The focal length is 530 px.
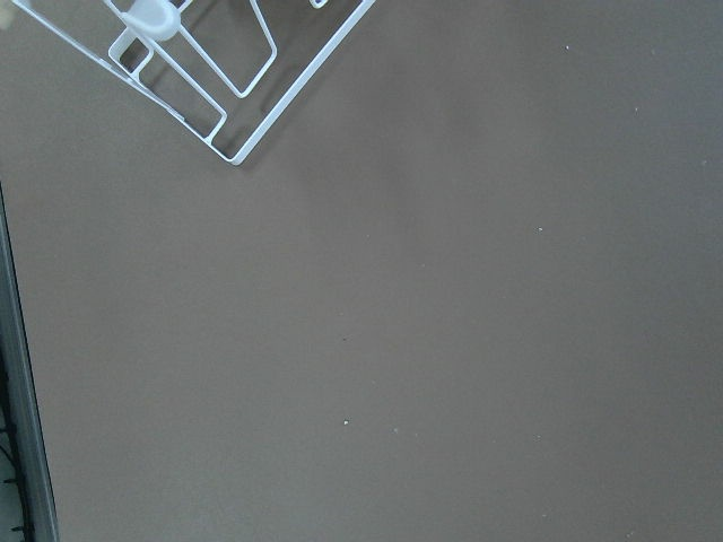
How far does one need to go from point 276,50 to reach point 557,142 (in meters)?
0.219

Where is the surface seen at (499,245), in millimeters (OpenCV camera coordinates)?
(101, -21, 385)

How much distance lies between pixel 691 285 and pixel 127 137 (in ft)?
1.431

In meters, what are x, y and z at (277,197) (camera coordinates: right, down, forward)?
(-0.065, -0.059, 0.401)

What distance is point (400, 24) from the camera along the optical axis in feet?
1.283

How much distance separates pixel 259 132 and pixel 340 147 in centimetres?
6.4

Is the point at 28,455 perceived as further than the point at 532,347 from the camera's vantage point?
Yes

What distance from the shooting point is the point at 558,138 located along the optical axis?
38.1cm

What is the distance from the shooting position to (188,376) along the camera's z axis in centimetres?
40.9

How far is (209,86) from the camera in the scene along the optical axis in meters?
0.405

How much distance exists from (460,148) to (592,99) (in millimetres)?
100

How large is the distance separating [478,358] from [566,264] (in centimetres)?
9.3

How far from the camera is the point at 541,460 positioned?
384 millimetres

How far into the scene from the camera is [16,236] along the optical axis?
0.422 m

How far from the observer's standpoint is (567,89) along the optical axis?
0.380 m

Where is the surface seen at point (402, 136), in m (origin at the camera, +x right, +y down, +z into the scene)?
(0.030, -0.103, 0.391)

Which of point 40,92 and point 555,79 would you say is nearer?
point 555,79

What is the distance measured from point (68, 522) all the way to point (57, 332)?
15.3cm

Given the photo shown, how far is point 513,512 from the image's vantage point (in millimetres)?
386

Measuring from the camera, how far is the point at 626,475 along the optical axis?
0.378 metres

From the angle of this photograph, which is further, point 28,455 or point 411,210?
point 28,455
